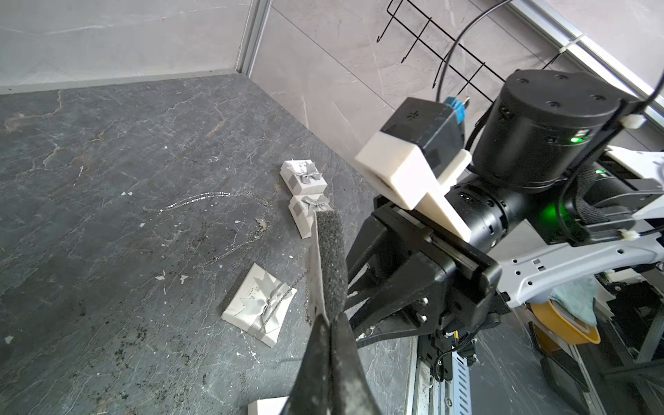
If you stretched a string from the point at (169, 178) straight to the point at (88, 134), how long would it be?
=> 12.4cm
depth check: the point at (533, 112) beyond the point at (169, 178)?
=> no
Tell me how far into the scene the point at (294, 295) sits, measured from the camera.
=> 36.0cm
